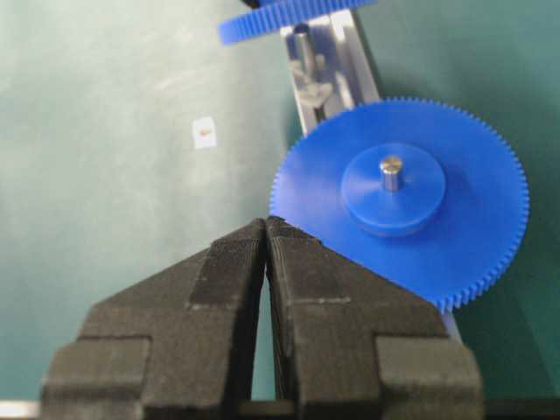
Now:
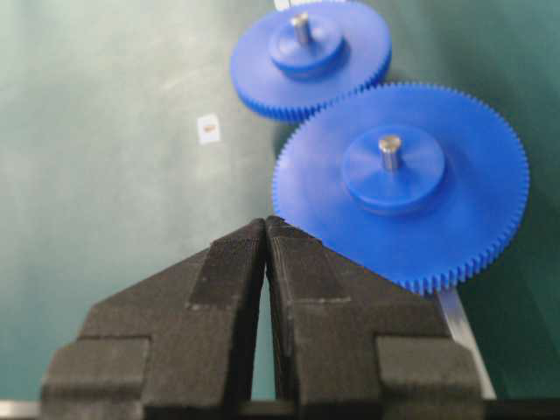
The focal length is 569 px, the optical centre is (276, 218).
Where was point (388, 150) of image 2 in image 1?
[389, 171]
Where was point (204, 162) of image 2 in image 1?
[199, 167]
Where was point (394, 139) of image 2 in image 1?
[395, 161]
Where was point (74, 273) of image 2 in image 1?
[66, 279]
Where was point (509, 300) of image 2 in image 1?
[504, 323]
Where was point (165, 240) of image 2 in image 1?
[159, 247]
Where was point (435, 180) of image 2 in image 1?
[435, 204]
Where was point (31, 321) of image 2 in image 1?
[22, 327]
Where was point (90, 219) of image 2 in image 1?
[82, 222]
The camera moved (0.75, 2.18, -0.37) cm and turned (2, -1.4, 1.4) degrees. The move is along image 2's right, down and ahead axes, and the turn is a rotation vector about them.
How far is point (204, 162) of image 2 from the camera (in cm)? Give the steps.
In image 1: (199, 167)
Lens distortion: small
Without the rotation = (199, 167) rotated by (-2, 1.4, -1.4) degrees = (212, 189)
Parallax in y = 189 - 162 = 27 px
Pixels from centre = 189 - 218 = -29 px
Depth = (focal length * move down - pixels from centre * move ahead) / parallax = (569 * 2.18 - (-29) * (-0.37)) / 27 = (1240.42 - 10.73) / 27 = 1229.69 / 27 = 45.5 cm
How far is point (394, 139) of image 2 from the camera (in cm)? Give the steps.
In image 1: (395, 161)
Lens distortion: small
Without the rotation = (395, 161) rotated by (-2, 1.4, -1.4) degrees = (408, 178)
Parallax in y = 178 - 139 = 39 px
Pixels from centre = 178 - 218 = -40 px
Depth = (focal length * move down - pixels from centre * move ahead) / parallax = (569 * 2.18 - (-40) * (-0.37)) / 39 = (1240.42 - 14.8) / 39 = 1225.62 / 39 = 31.4 cm
